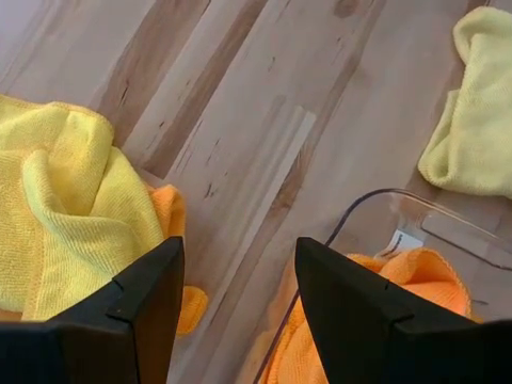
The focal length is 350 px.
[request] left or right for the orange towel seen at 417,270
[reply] right
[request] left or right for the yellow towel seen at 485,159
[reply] right
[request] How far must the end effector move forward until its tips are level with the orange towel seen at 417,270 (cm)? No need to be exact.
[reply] 9 cm
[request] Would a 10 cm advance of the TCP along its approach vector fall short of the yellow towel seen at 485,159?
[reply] yes
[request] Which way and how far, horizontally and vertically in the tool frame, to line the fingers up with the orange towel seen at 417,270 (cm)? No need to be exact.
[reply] right 12 cm and down 6 cm
